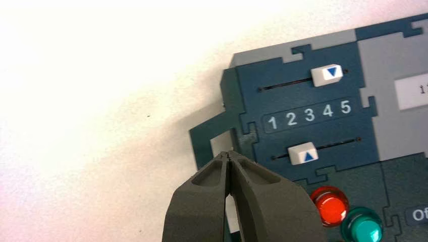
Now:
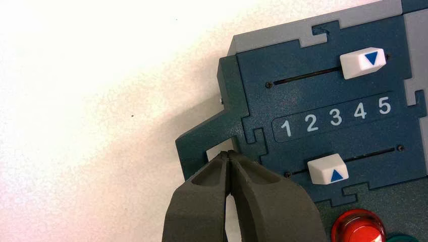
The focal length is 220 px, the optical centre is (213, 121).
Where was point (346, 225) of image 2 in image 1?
[318, 199]
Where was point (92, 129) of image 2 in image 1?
[114, 127]
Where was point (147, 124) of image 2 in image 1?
[161, 123]
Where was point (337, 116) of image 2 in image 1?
[310, 114]
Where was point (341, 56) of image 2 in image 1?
[311, 69]
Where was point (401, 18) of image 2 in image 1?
[355, 44]
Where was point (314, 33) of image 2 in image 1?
[293, 53]
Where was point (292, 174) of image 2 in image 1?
[277, 158]
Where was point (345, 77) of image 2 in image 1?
[315, 85]
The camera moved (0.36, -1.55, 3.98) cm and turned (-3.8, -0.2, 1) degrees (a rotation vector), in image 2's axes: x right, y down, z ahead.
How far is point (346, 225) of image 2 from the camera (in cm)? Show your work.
Match in image 1: (318, 199)
Lens distortion: small
With the camera's turn undone = (318, 199) rotated by (3.8, 0.2, -1) degrees = (318, 181)
Shift in y = 181 − 225 = -44 px
Pixels from centre = 181 − 121 = 60 px
Depth = (focal length × move down − pixels from centre × move ahead) / shift = (220 × (-1.55) − 60 × 3.98) / (-44) = (-341 − 238.8) / (-44) = -579.8 / (-44) = 13.2 cm
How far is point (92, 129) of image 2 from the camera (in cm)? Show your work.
Match in image 1: (114, 127)
Lens distortion: small
With the camera's turn undone = (114, 127) rotated by (3.8, 0.2, -1) degrees = (115, 114)
Shift in x = 115 − 92 = 23 px
Pixels from centre = 115 − 213 = -98 px
Depth = (focal length × move right − pixels from centre × move ahead) / shift = (220 × 0.36 − (-98) × 3.98) / 23 = (79.2 − (-390.04)) / 23 = 469.24 / 23 = 20.4 cm
